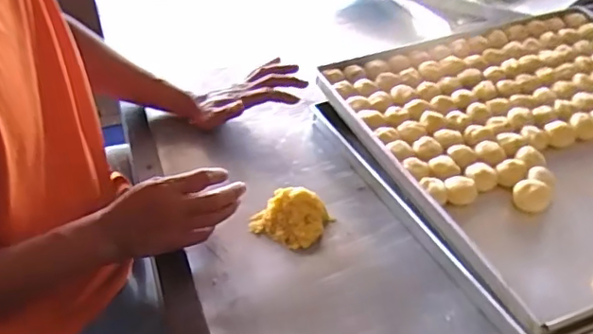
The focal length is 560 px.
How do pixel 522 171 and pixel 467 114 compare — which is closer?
pixel 522 171

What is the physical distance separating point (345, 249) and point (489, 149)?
22.5 cm

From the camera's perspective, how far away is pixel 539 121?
0.768 meters

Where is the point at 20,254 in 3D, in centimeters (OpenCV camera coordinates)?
(-29.3, 9.5, 58.9)

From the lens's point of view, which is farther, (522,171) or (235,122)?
(235,122)

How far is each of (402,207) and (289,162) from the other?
193mm

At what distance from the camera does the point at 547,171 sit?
2.189 ft

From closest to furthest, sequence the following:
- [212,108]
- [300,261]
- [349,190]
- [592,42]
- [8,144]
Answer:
1. [8,144]
2. [300,261]
3. [349,190]
4. [212,108]
5. [592,42]

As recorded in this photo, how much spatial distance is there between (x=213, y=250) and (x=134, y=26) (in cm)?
101.8

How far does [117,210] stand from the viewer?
62.2 cm

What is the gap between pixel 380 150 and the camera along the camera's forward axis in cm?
71.0

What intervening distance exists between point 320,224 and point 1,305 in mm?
361

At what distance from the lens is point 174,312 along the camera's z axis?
581 millimetres

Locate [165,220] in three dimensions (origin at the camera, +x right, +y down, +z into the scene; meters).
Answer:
(-0.146, 0.062, 0.623)

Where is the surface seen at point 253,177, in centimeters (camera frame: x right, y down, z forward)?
(-6.0, 1.7, 80.1)

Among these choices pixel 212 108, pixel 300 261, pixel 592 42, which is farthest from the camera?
pixel 592 42

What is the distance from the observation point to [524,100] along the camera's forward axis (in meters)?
0.809

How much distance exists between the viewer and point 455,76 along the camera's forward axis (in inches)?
33.70

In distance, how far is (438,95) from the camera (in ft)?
2.699

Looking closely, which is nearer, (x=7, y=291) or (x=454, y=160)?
(x=7, y=291)

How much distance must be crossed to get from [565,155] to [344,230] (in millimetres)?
307

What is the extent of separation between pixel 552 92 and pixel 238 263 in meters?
0.518

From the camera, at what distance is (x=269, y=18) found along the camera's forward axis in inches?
60.07
